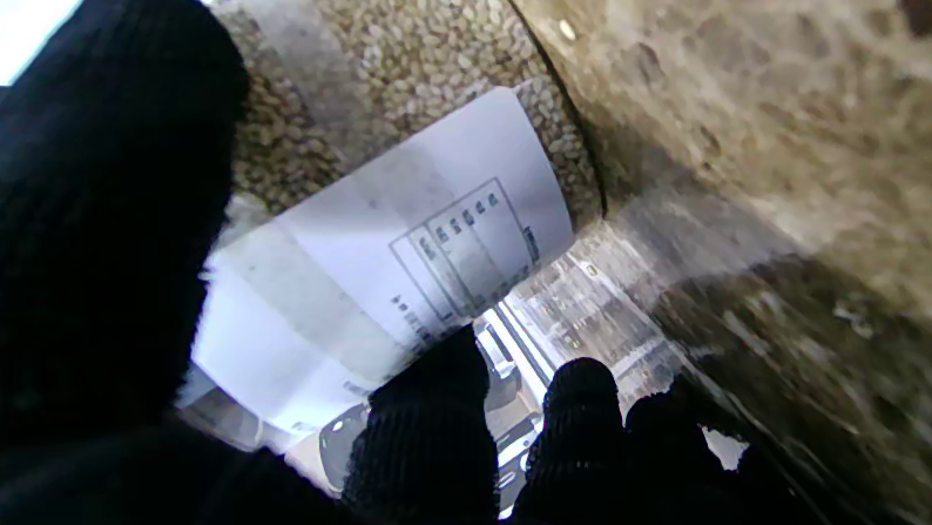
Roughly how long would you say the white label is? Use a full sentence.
The overall length of the white label works out to 0.059 meters.
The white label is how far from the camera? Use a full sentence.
The white label has a depth from the camera of 0.095 meters.
